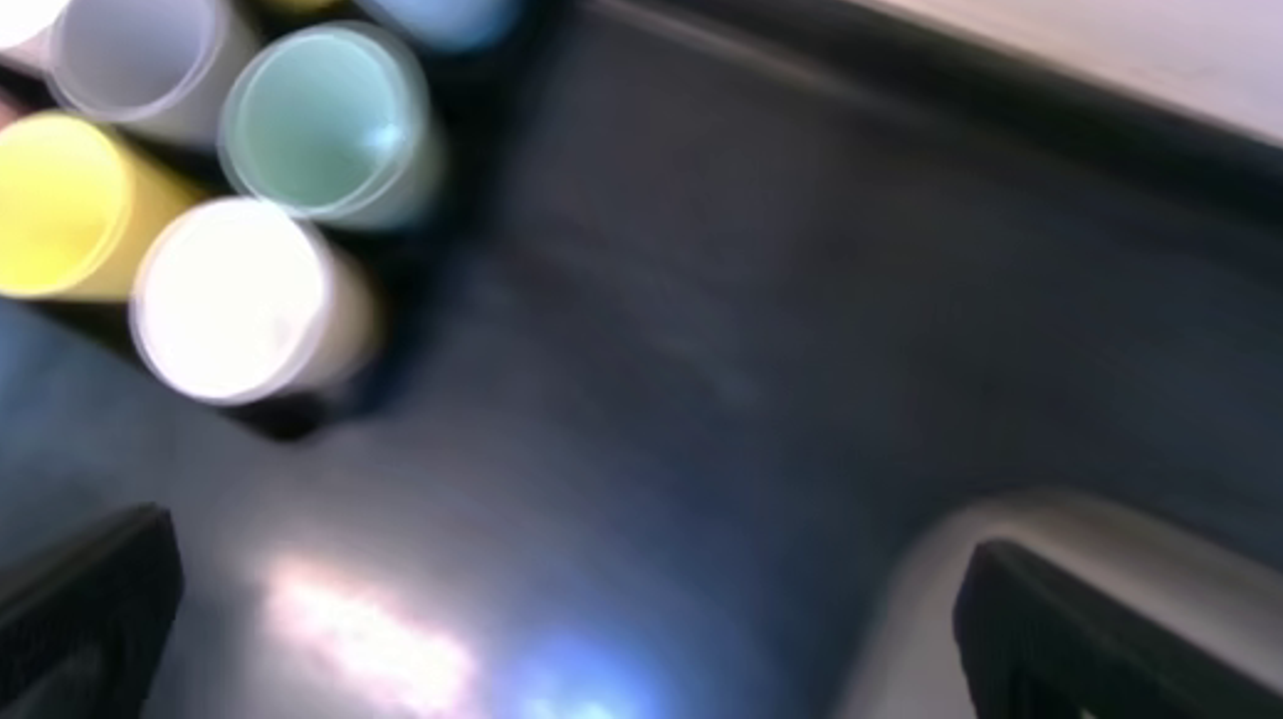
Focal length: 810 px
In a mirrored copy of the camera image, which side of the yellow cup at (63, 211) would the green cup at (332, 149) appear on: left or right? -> left
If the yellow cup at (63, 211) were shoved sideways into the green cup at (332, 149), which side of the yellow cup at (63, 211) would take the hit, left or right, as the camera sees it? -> right
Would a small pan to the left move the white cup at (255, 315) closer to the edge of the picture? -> no
